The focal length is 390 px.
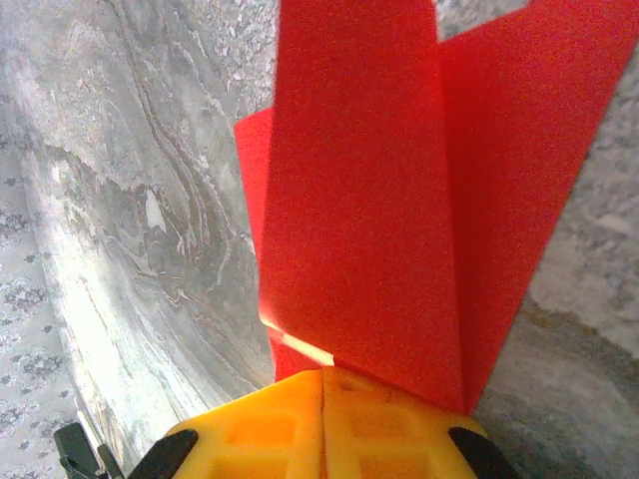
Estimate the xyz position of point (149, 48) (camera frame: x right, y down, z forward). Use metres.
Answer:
(-0.060, -0.067, 0.136)

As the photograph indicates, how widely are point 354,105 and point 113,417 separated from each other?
0.430 meters

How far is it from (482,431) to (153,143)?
0.145 m

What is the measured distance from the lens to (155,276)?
7.27 inches

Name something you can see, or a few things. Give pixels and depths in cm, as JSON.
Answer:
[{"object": "paper", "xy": [359, 200], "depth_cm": 7.1}]

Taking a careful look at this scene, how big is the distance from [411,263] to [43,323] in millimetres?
713

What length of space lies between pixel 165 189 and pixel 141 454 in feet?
0.867

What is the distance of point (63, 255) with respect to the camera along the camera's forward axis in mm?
398

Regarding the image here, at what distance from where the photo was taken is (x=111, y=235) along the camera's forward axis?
23.1 cm

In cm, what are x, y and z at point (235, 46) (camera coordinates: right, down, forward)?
(-2.2, -4.9, 9.7)

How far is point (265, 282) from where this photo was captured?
0.100 m

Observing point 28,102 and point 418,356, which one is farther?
point 28,102

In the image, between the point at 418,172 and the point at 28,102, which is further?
the point at 28,102

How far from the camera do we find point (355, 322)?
78mm

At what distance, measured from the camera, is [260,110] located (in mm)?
95

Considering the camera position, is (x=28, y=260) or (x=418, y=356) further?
(x=28, y=260)

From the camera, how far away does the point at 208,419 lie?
0.222ft

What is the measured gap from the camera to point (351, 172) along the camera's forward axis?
0.234ft
